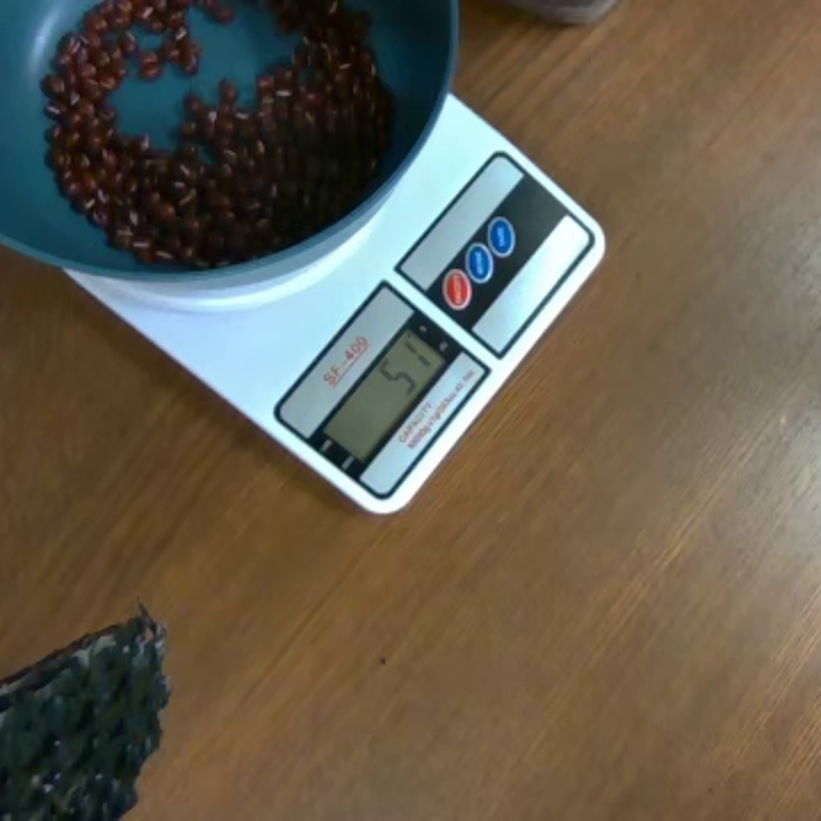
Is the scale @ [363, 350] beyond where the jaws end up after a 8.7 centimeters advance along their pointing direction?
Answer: Yep
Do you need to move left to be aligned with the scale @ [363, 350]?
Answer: Yep
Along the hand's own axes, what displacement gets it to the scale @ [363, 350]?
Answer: Left: 6.0 centimeters, down: 3.3 centimeters, forward: 19.9 centimeters
